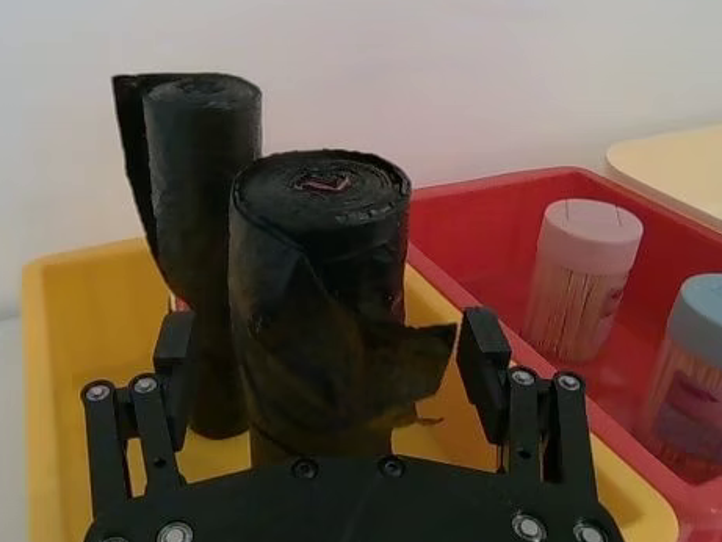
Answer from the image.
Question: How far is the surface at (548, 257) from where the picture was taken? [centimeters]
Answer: Depth: 34.1 cm.

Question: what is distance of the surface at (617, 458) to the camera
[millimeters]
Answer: Around 210 mm.

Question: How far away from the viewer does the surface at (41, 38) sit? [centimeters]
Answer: 32.4 cm from the camera.

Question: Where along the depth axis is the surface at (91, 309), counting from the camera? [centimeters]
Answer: That's 31.8 cm.

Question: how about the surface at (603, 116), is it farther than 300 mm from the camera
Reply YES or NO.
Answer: YES.

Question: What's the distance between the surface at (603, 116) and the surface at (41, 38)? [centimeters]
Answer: Estimated: 44.2 cm.

